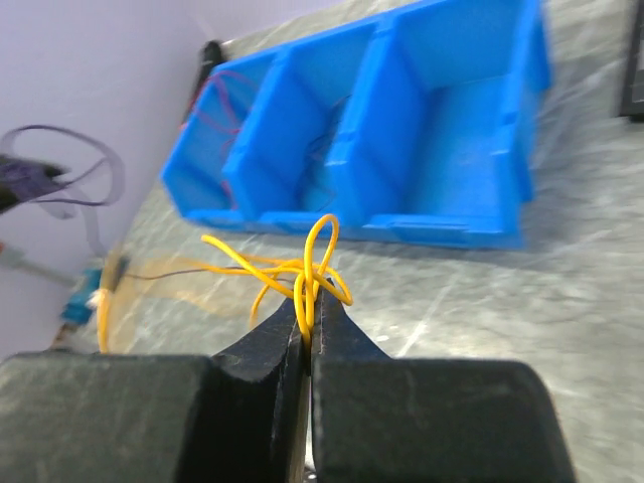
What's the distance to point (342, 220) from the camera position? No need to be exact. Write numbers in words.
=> forty centimetres
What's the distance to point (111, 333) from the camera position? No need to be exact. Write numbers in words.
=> sixty-four centimetres
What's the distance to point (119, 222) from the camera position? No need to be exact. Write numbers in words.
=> seventy-eight centimetres
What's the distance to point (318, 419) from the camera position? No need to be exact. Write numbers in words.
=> three centimetres
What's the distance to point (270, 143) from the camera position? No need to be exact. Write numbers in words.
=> forty-nine centimetres
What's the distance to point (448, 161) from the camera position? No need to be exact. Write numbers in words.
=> forty-three centimetres
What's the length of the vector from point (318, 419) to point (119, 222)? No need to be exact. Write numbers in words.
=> eighty-six centimetres
